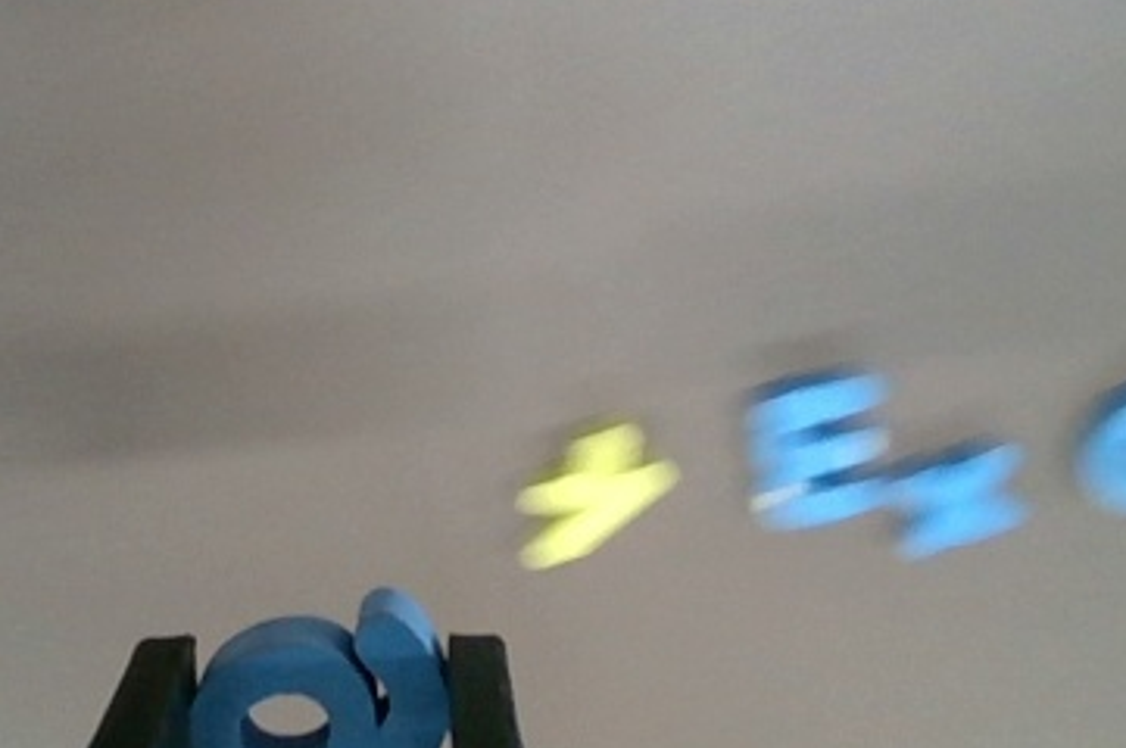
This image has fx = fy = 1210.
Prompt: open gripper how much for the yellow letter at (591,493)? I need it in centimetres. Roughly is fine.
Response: Around 2 cm

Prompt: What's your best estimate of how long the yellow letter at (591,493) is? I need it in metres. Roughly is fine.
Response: Around 0.04 m

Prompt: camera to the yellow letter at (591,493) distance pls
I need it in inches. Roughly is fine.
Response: Around 11 in

